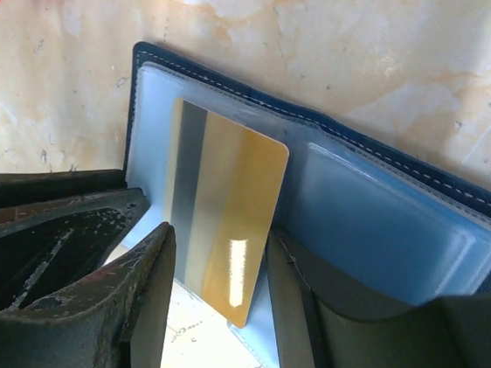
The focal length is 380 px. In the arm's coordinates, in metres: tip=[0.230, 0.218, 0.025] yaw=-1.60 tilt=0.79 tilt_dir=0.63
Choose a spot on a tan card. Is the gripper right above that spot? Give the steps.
Tan card: pixel (225, 161)
Spot straight below the gripper: (222, 229)
Gap right in the image ≈ 0.005 m
Gap up in the image ≈ 0.029 m
Image right, in the arm's axes = (cos(yaw), sin(yaw)) = (cos(-1.60), sin(-1.60)) = (-0.029, -1.000)
Image up, in the arm's axes = (-sin(yaw), cos(yaw)) = (1.000, -0.029)
Move = gap right × image right + gap up × image up = 0.005 × (-0.029, -1.000) + 0.029 × (1.000, -0.029) = (0.029, -0.006) m
Goal = tip + move = (0.230, 0.218) + (0.029, -0.006) = (0.259, 0.212) m
Distance to move = √(0.029² + (-0.006)²) = 0.030 m
Lined up (within 0.02 m)? 0.030 ≥ 0.02, so no
